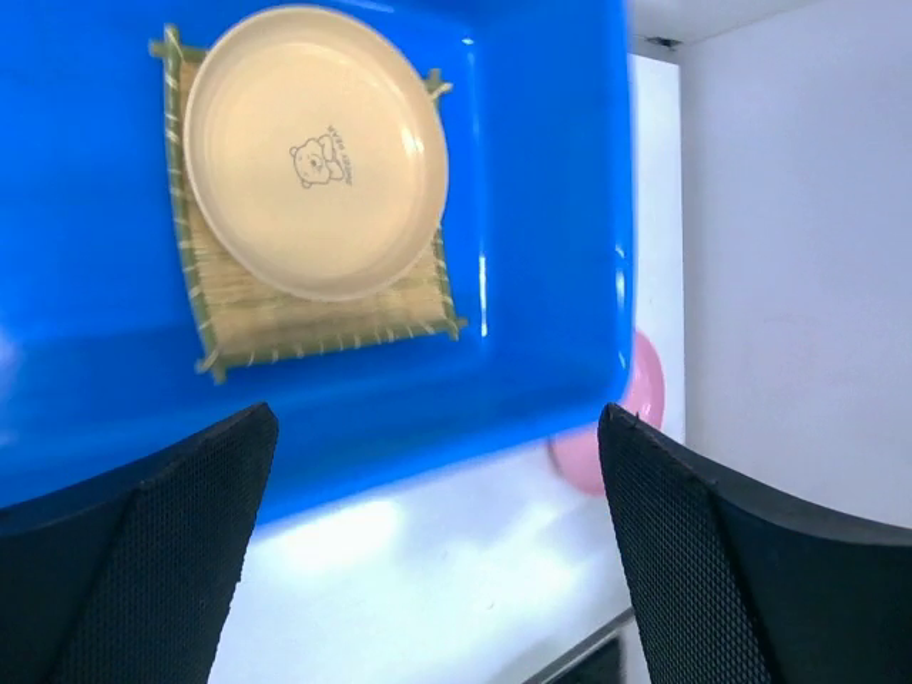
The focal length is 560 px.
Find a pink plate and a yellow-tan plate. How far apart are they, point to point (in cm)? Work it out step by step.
Pink plate: at (574, 449), depth ≈ 63.9 cm
Yellow-tan plate: at (315, 146), depth ≈ 40.6 cm
Offset in the image plane ≈ 35.5 cm
Depth offset = 63.9 − 40.6 = 23.3 cm
Total distance = √(offset in the image plane² + depth offset²) = √(35.5² + 23.3²) = 42.5 cm
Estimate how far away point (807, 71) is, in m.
0.611
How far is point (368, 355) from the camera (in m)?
0.459
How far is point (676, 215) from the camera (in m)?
0.722
